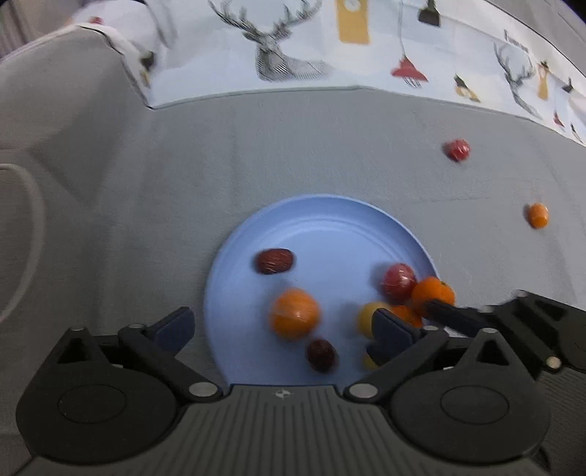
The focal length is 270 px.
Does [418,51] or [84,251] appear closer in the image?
[84,251]

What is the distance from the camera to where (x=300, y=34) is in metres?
0.362

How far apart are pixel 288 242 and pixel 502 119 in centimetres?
52.7

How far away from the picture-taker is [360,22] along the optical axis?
0.353 meters

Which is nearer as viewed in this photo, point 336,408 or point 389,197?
point 336,408

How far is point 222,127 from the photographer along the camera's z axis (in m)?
0.312

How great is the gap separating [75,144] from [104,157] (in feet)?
0.178

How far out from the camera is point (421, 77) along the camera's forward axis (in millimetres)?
392

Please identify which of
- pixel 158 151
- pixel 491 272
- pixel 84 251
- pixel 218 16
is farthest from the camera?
pixel 218 16

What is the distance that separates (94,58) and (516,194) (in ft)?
1.912

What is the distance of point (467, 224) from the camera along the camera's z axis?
0.878 ft

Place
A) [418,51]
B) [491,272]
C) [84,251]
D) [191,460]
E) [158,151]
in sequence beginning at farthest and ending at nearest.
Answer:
1. [418,51]
2. [158,151]
3. [491,272]
4. [84,251]
5. [191,460]

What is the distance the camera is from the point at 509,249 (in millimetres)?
255

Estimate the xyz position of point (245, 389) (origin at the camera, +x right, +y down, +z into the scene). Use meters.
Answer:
(-0.010, 0.036, 0.061)

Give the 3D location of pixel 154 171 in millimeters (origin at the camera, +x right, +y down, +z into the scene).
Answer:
(-151, -82, 279)

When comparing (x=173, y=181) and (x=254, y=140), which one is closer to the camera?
(x=173, y=181)

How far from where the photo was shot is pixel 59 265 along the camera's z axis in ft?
0.495

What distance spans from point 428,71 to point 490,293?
423 millimetres

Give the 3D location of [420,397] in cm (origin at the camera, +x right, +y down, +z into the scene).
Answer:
(3.3, 3.7, 5.3)

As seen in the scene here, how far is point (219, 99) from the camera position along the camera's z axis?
33.9 centimetres

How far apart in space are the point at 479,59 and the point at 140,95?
674 millimetres

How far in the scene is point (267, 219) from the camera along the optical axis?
0.757ft

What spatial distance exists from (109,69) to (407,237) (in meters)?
0.368
